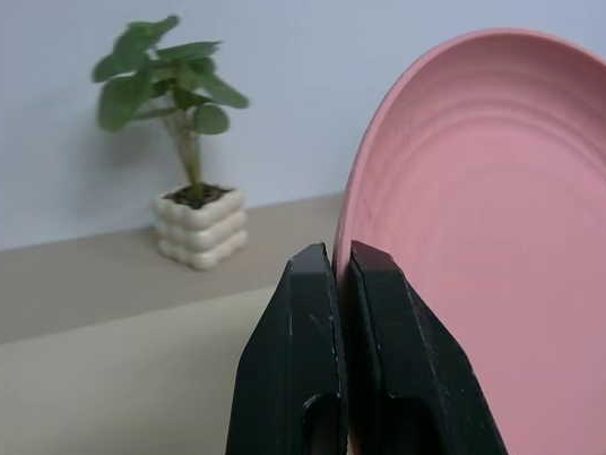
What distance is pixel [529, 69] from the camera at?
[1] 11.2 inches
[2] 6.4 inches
2
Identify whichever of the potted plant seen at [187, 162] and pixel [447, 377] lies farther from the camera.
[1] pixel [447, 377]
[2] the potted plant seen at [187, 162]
2
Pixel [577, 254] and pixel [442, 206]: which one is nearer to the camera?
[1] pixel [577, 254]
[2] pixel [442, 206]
2
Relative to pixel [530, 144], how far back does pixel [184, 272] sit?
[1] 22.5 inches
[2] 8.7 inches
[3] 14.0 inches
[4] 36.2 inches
3
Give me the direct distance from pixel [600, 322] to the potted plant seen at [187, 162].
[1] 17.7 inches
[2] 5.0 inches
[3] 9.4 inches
1
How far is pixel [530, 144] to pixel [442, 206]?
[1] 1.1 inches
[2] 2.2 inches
2
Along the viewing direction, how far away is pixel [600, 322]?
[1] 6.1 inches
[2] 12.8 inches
1
